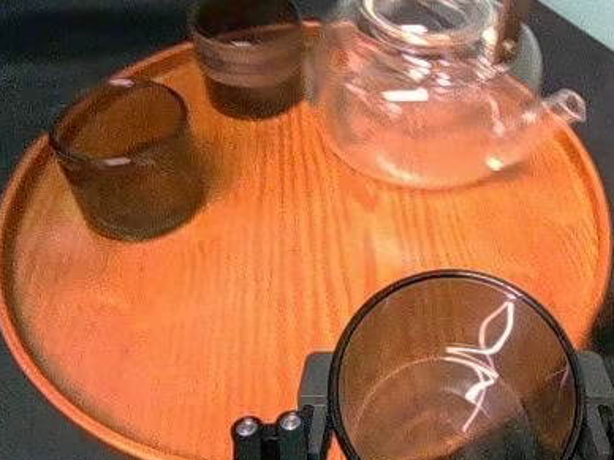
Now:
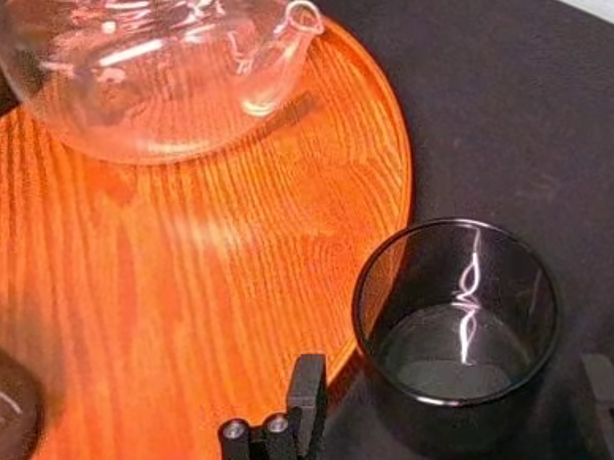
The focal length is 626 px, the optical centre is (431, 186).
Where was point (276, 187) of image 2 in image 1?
[489, 227]
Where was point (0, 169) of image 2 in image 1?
[274, 158]
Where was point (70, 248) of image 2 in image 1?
[324, 234]
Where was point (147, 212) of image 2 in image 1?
[387, 221]
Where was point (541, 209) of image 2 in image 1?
out of view
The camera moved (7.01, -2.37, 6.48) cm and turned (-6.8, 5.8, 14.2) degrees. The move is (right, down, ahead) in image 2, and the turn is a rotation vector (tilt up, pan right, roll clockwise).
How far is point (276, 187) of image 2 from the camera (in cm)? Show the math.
Match in image 1: (489, 227)
Lens distortion: small
With the camera's turn undone = (489, 227) rotated by (6.8, -5.8, -14.2) degrees = (425, 146)
Shift in x = 425 - 276 = 149 px
Pixels from centre = 425 - 431 = -6 px
Depth = (focal length * move right - pixels from centre * move ahead) / shift = (626 * 7.01 - (-6) * 6.48) / 149 = (4388.26 - (-38.88)) / 149 = 4427.14 / 149 = 29.7 cm
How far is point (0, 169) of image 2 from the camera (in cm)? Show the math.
Match in image 1: (274, 158)
Lens distortion: small
With the camera's turn undone = (274, 158) rotated by (6.8, -5.8, -14.2) degrees = (192, 131)
Shift in x = 192 - 0 = 192 px
Pixels from centre = 192 - 431 = -239 px
Depth = (focal length * move right - pixels from centre * move ahead) / shift = (626 * 7.01 - (-239) * 6.48) / 192 = (4388.26 - (-1548.72)) / 192 = 5936.98 / 192 = 30.9 cm
